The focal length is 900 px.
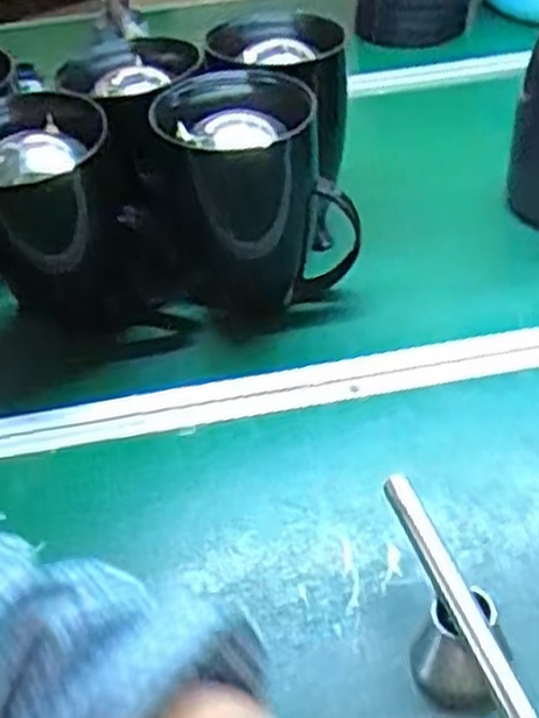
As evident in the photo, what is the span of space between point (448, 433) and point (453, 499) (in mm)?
72

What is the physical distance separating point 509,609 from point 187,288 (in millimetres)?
412

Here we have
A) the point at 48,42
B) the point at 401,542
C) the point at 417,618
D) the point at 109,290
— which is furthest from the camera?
the point at 48,42

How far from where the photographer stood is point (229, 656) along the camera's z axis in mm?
289

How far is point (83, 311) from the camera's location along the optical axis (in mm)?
847

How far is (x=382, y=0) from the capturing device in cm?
122.5

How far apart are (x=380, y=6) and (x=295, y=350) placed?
0.638 meters

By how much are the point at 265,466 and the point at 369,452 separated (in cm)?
8.1

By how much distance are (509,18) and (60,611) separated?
4.128ft

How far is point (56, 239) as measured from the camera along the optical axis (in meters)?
0.764

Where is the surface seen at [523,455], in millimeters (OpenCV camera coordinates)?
(192, 73, 666)

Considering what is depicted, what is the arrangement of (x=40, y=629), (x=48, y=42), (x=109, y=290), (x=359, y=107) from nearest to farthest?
1. (x=40, y=629)
2. (x=109, y=290)
3. (x=359, y=107)
4. (x=48, y=42)

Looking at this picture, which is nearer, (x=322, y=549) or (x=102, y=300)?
(x=322, y=549)

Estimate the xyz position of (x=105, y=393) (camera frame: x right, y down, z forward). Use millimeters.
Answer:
(-136, 29, 759)

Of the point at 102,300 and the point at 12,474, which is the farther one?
the point at 102,300

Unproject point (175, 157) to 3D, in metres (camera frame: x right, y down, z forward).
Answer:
(-0.071, -0.154, 0.705)

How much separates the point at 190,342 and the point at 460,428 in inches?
10.10

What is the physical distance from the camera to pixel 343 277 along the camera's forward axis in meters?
0.828

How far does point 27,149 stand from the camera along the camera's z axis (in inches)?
28.57

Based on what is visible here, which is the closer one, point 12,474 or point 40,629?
point 40,629

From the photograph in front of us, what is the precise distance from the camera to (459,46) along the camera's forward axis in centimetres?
133.3

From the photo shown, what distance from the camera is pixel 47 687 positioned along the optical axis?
0.267 m

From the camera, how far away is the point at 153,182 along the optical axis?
73.1cm
